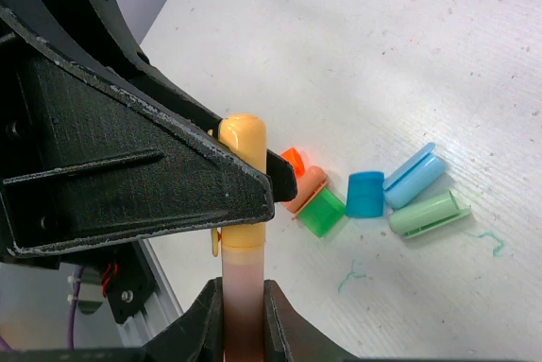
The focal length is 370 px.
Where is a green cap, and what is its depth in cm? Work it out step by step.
Pixel: (325, 209)
Edges: (307, 227), (336, 199)
Size in the image = √((336 - 307)² + (227 - 199)²) = 40 px
True size ≈ 3.0 cm
Depth = focal length · true size / size in the image = 370 · 3.0 / 40 = 27.8 cm
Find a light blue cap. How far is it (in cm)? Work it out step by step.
Pixel: (423, 168)
Edges: (386, 200), (436, 157)
Size in the image = √((436 - 386)² + (200 - 157)²) = 66 px
True size ≈ 3.9 cm
Depth = focal length · true size / size in the image = 370 · 3.9 / 66 = 21.9 cm
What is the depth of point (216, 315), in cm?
10.7
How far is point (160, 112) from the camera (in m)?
0.10
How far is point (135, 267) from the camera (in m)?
0.41
